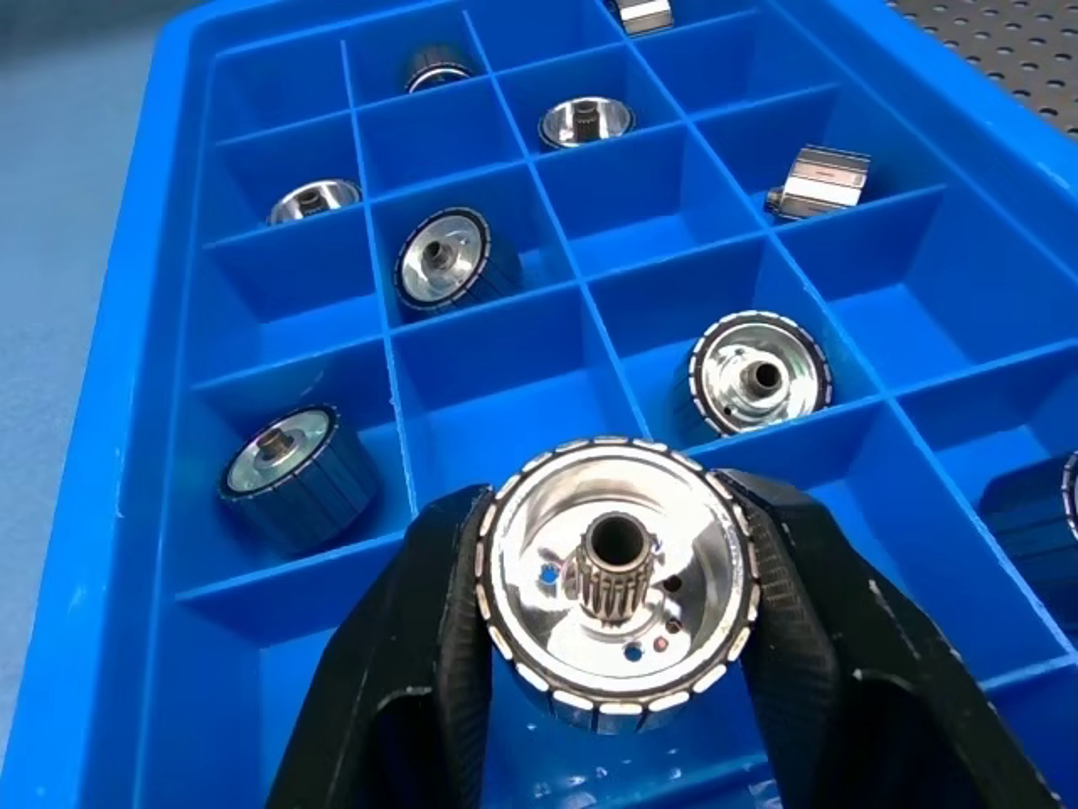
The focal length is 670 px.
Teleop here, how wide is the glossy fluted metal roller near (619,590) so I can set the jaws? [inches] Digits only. 1.5
